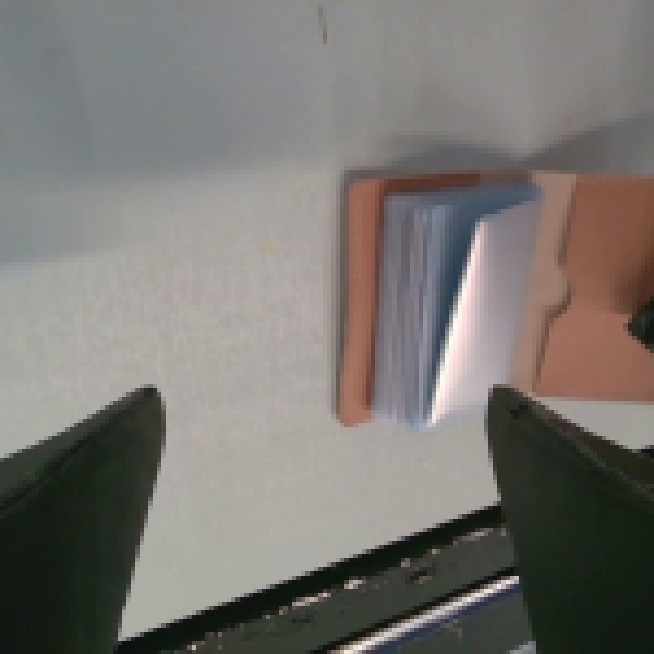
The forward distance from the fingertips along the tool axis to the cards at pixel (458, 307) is 2.6 inches.
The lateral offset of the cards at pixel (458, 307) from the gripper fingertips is 2.0 inches right.
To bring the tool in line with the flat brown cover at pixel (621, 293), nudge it right.
